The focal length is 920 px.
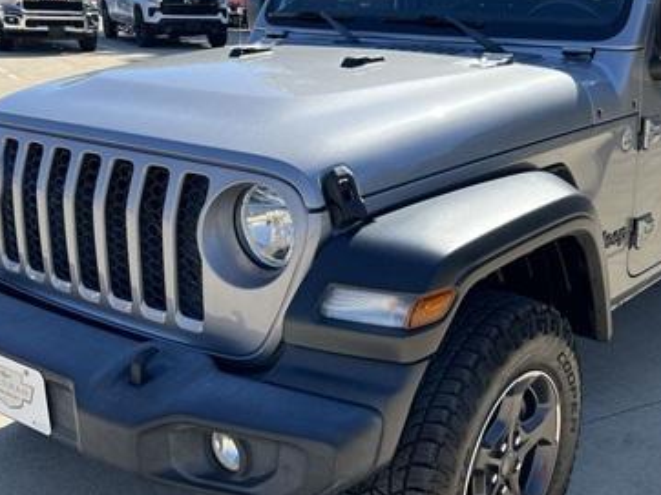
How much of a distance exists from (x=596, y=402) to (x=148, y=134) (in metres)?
2.21

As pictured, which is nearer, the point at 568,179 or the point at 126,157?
the point at 126,157

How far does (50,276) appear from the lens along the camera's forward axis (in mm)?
2562

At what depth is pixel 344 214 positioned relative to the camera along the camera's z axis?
204 cm

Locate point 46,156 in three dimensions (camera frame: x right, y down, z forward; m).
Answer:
(-0.76, -0.24, 2.53)

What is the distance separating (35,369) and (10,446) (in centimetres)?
128

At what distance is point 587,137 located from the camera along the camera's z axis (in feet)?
9.24

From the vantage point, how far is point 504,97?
2.61 metres

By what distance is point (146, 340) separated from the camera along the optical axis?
229 centimetres

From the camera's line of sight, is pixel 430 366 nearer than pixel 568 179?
Yes

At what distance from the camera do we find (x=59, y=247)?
8.39ft

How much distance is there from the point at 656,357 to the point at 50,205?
2778 millimetres

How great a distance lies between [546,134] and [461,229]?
2.26 ft

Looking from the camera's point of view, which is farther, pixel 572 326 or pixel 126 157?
pixel 572 326

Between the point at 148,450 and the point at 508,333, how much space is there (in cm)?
89

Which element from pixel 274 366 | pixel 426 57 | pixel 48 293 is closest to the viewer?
pixel 274 366

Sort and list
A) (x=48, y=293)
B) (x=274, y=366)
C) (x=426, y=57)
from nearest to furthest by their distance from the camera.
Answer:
(x=274, y=366)
(x=48, y=293)
(x=426, y=57)

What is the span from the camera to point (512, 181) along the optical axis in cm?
242

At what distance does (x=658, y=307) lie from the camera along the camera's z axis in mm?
4711

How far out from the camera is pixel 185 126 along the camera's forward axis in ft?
7.56

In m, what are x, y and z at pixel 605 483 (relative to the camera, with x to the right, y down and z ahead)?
(0.94, 0.81, 3.08)

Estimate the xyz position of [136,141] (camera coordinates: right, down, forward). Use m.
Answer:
(-0.48, -0.26, 2.31)

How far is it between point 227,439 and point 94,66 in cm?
1440
